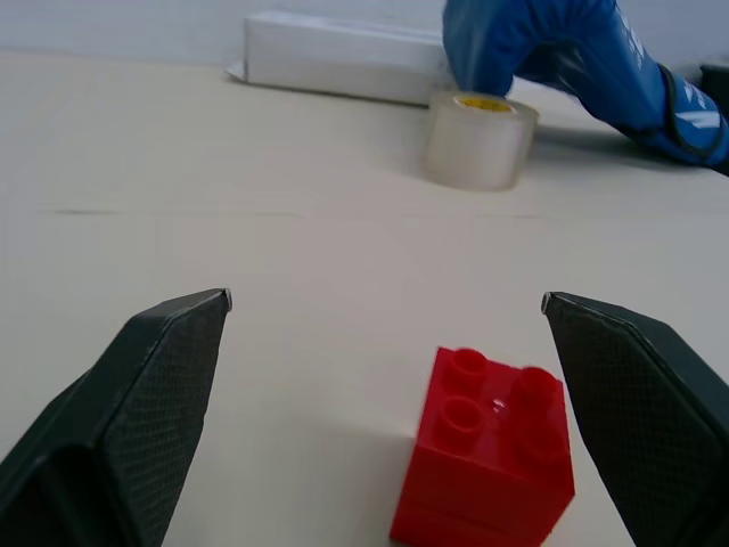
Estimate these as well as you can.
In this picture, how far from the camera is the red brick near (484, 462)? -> The red brick near (484, 462) sits about 92 mm away.
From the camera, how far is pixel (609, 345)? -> Approximately 75 mm.
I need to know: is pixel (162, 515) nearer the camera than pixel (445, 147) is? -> Yes.
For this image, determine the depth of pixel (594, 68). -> Pixel (594, 68) sits about 364 mm away.
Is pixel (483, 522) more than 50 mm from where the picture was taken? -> Yes.
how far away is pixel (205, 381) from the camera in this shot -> It's roughly 86 mm from the lens.
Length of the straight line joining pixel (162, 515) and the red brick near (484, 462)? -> About 61 mm apart.
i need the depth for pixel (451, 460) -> It's roughly 93 mm from the lens.
